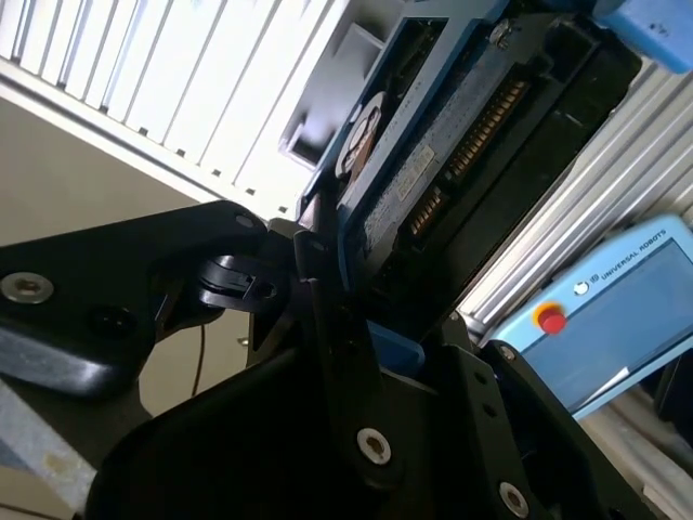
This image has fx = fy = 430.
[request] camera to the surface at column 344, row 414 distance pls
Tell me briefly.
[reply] It's 7.2 cm away.
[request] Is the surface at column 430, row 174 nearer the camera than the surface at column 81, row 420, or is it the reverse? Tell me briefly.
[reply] The surface at column 81, row 420 is nearer the lens.
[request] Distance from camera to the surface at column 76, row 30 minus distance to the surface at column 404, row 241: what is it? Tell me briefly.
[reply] About 27.3 cm further away.
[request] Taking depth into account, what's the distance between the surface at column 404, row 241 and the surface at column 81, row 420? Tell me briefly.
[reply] It comes to 7.9 cm.
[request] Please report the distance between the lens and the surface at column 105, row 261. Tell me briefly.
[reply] It's about 8.1 cm away.
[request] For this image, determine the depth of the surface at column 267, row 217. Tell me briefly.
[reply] Somewhere near 47.7 cm.
